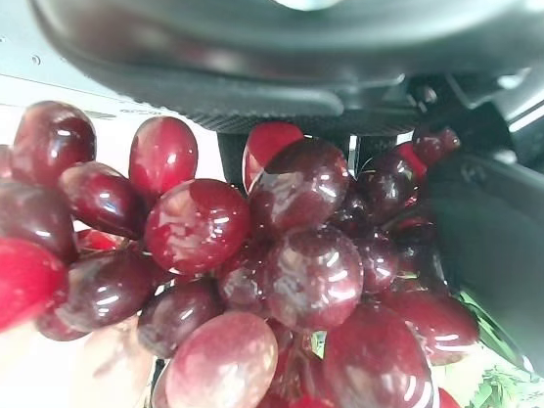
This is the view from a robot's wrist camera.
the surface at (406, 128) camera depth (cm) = 6.0
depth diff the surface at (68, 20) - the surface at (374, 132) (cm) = -2.1
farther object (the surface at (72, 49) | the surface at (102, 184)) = surface at (102, 184)
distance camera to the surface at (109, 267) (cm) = 6.5
